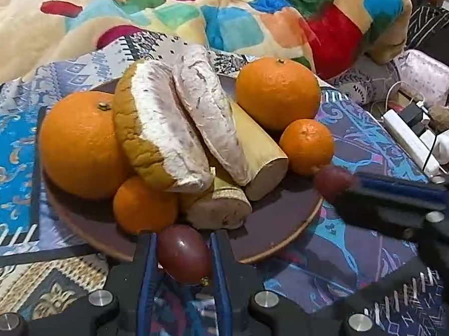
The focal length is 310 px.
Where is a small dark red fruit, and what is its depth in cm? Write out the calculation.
Pixel: (184, 258)
Edge pixels: (184, 224), (184, 284)
Span in pixels = 284 - 224 = 60 px
Physical span ≈ 2.3 cm
Distance = focal length × physical span / span in pixels = 310 × 2.3 / 60 = 11.9 cm
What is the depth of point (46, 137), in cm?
15.3
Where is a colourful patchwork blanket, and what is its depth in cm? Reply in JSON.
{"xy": [235, 4], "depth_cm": 59.5}
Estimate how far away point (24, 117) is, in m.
0.240
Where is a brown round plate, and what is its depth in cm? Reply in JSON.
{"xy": [276, 240], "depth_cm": 15.3}
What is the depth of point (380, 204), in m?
0.112
